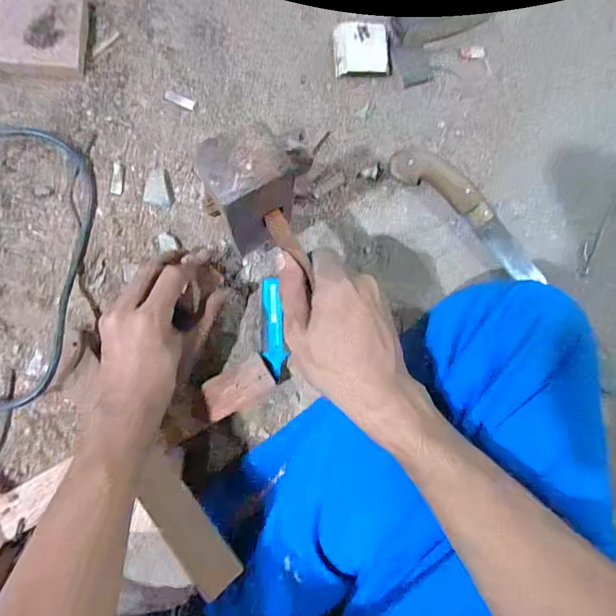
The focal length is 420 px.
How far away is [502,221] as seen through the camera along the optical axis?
460 millimetres

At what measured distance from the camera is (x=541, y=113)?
19.05 inches

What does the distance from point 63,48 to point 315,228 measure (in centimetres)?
30.3

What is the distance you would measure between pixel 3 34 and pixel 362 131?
36.4 centimetres

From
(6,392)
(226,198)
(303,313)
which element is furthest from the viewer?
(6,392)

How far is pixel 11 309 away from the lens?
405 mm

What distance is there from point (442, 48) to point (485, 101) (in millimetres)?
75

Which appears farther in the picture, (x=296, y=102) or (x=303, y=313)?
(x=296, y=102)

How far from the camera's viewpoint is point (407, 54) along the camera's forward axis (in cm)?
45.8

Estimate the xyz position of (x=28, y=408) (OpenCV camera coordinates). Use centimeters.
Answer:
(-26.3, 9.5, 39.7)

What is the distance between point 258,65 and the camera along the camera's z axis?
44.9 cm

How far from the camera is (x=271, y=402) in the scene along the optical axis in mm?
422

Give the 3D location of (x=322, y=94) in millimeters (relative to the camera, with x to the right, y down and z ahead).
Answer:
(15, -229, 453)

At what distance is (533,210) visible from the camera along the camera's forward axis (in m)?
0.469

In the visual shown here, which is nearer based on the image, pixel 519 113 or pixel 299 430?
pixel 299 430

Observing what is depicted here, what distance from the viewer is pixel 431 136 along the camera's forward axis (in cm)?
46.0

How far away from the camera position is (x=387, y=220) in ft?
1.475

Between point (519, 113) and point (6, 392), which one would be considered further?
point (519, 113)

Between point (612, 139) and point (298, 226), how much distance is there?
37.7cm

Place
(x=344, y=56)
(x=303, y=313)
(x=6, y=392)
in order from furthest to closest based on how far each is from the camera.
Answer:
(x=344, y=56) > (x=6, y=392) > (x=303, y=313)

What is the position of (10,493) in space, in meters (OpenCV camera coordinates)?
(-0.263, 0.164, 0.372)

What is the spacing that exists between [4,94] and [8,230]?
0.136 m

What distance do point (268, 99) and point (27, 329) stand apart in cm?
33.5
